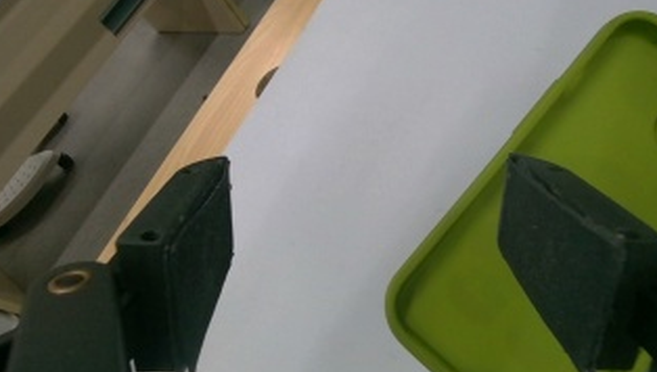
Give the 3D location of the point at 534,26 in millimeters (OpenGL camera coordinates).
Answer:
(146, 114, -317)

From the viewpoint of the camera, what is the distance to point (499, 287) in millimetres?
161

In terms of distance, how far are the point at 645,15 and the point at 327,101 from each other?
0.24 meters

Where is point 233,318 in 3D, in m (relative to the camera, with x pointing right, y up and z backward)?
(-0.063, -0.088, -0.305)

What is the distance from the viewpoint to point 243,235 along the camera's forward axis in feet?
1.11

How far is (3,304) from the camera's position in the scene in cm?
123.8

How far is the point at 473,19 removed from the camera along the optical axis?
1.132 ft

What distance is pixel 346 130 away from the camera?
34.5cm

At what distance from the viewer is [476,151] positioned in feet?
0.94

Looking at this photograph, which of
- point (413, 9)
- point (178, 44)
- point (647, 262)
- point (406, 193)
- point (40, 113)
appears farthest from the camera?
point (178, 44)

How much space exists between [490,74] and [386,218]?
0.413 ft

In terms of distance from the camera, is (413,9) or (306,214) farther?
(413,9)

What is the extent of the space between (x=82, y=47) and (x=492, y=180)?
4.599 ft

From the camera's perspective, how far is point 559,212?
8.1 cm

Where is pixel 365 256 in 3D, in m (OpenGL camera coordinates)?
(0.023, -0.043, -0.286)

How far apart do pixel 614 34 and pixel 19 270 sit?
1.80m

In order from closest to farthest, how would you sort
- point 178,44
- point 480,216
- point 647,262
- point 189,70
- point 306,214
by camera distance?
point 647,262, point 480,216, point 306,214, point 189,70, point 178,44

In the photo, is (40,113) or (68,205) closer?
(40,113)

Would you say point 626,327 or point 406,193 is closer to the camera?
point 626,327

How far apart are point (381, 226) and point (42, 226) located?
1675 millimetres

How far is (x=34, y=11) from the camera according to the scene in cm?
114.2

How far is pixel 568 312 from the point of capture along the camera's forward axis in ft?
0.26

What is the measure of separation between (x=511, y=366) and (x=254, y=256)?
203 mm
